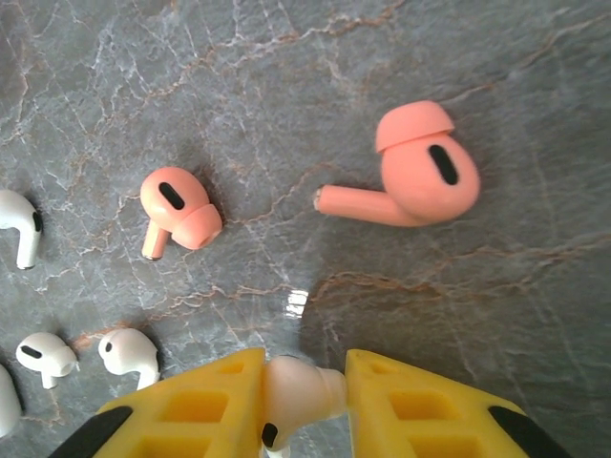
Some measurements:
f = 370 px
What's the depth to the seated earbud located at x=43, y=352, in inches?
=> 6.1
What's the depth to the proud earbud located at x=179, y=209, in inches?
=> 3.6
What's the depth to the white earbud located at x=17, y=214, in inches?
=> 5.6
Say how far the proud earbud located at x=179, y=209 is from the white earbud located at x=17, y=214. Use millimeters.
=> 94
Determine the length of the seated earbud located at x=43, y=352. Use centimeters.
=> 2.2
